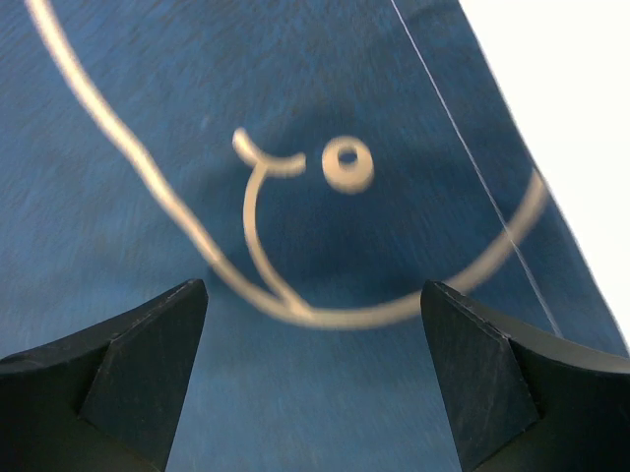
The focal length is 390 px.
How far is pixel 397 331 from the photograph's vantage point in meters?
0.157

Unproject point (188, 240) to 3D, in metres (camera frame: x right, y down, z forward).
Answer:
(-0.047, 0.002, 0.149)

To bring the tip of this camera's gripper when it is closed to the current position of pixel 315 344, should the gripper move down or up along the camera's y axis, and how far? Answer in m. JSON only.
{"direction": "down", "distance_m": 0.025}

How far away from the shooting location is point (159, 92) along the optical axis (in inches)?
5.16

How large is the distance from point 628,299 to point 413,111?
0.111m

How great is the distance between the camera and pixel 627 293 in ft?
0.480

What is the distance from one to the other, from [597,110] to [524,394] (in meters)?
0.101

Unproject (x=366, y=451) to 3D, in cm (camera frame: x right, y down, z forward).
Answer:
(2.6, 10.3, 18.2)

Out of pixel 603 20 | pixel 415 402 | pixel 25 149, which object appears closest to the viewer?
pixel 603 20

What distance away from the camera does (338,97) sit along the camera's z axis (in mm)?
128

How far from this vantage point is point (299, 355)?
16.4 cm

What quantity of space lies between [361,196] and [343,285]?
0.036 m

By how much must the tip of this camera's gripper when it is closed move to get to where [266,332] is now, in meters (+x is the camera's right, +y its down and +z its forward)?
(-0.019, 0.020, 0.012)

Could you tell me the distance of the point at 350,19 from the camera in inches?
4.72

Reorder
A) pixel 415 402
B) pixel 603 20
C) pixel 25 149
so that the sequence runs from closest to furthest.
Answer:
pixel 603 20 → pixel 25 149 → pixel 415 402

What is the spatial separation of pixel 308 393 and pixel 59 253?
0.393ft

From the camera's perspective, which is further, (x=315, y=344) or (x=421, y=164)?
(x=315, y=344)

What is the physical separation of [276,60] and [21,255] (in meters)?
0.129

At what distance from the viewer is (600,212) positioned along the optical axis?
5.33 inches

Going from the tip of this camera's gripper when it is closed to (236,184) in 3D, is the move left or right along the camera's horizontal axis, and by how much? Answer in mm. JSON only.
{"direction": "left", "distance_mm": 27}

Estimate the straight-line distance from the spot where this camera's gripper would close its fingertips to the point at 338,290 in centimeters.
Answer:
1.1

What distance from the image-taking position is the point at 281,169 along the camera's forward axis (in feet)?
0.451

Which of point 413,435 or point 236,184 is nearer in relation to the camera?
point 236,184

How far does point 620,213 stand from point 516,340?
88 millimetres

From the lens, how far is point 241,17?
12.2 cm

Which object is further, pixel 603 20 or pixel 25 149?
pixel 25 149

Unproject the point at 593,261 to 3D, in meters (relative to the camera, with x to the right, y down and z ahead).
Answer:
(0.104, 0.010, 0.142)
